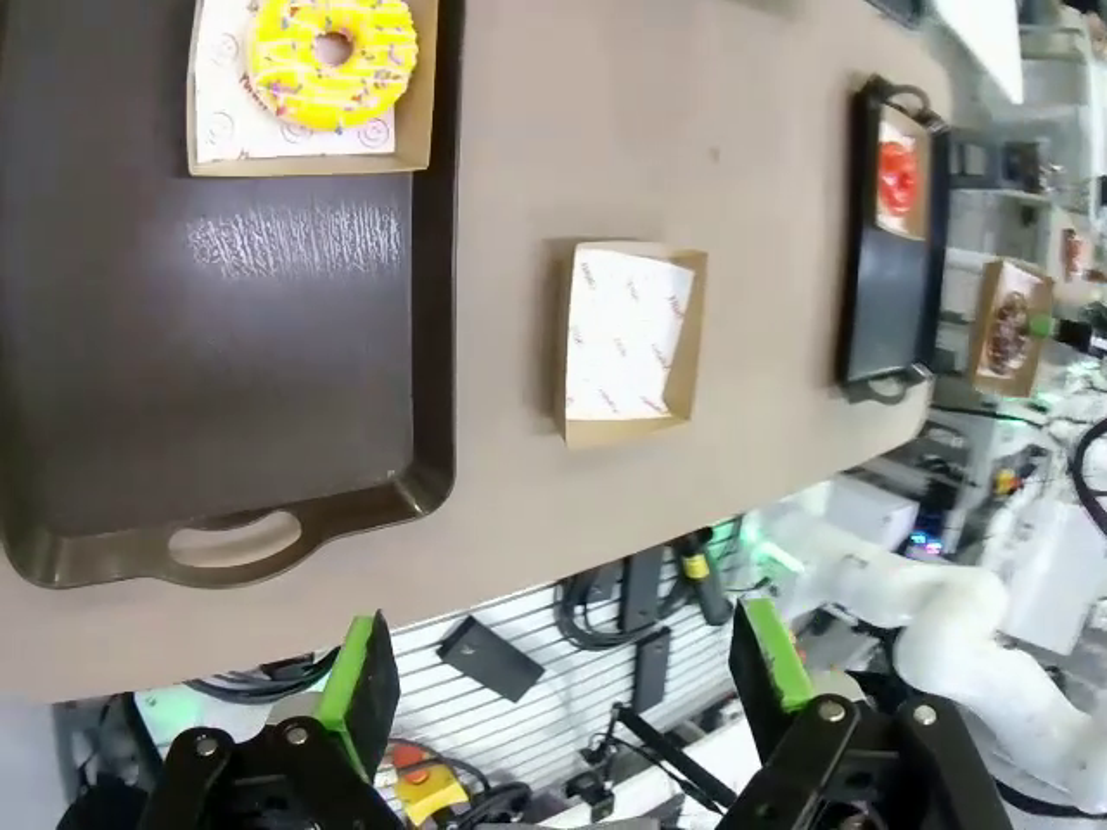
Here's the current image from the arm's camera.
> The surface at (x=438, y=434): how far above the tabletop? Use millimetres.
21 millimetres
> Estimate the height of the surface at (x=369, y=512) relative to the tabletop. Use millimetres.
17 millimetres
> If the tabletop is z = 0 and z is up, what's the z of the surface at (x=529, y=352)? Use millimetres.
0 millimetres
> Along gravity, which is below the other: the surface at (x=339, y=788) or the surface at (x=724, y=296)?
the surface at (x=724, y=296)
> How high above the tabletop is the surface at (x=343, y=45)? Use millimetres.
30 millimetres
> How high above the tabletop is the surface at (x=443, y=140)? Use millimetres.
25 millimetres
